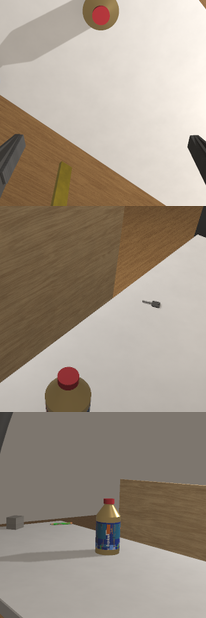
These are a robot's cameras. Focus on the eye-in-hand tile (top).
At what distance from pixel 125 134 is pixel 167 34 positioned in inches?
12.52

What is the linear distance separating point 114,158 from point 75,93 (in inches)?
10.68

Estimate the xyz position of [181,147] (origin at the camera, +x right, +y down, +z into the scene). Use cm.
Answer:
(25.8, 14.6, 72.9)

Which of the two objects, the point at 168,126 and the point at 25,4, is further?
the point at 168,126

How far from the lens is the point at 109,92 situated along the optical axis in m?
0.62

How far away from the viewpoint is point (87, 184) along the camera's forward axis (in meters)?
2.00

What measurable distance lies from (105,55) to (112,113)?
17.6 centimetres

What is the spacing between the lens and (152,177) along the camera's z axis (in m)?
0.80

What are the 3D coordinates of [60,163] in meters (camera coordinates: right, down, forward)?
(-0.349, 0.494, 1.839)

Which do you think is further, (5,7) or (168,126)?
(168,126)

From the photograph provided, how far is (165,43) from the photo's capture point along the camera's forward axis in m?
0.55

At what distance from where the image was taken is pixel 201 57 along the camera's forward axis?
22.58 inches

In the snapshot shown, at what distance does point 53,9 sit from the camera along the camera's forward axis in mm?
510

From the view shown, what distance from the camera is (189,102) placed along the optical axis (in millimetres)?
642

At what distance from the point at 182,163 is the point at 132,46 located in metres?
0.45

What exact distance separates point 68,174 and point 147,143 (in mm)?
1242

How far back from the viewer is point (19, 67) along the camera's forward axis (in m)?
0.58

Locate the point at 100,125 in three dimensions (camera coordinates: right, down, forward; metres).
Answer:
(-0.008, 0.067, 0.678)

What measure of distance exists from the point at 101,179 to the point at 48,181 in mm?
467

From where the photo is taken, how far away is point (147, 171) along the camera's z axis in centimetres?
78.2
